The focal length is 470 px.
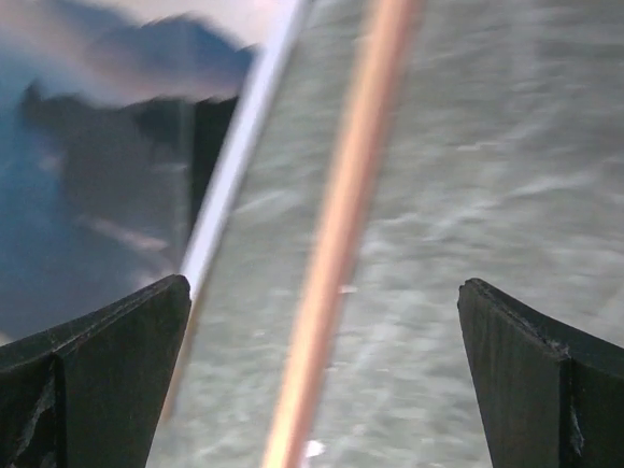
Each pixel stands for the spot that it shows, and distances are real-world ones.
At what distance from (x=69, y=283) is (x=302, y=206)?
21.1cm

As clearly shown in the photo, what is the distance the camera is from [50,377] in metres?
0.081

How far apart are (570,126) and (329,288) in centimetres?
18.0

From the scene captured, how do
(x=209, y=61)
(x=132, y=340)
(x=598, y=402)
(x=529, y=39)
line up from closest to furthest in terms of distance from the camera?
(x=598, y=402) → (x=132, y=340) → (x=529, y=39) → (x=209, y=61)

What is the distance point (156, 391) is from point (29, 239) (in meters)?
0.332

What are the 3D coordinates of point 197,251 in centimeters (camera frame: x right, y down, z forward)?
(-8.3, 1.2, 34.6)

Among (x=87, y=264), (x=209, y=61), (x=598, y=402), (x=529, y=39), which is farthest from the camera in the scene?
(x=87, y=264)

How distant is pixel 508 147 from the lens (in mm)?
270

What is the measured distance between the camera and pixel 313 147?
1.013 ft

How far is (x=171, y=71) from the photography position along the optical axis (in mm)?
331

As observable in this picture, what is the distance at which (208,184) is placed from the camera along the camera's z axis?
335mm

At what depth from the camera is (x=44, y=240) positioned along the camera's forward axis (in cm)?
39.1

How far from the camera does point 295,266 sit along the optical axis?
0.327 m

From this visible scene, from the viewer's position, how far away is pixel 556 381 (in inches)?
3.11

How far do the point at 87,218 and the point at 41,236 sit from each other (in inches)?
1.98

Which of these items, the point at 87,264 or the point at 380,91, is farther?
the point at 87,264

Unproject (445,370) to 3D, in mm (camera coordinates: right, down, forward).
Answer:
(89, 90, 304)

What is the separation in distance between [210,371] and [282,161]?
0.560 feet

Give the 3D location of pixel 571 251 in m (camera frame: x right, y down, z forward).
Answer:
(0.155, 0.010, 0.267)

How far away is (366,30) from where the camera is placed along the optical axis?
11.25 inches

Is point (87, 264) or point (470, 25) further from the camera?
point (87, 264)

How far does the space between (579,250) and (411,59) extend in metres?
0.152
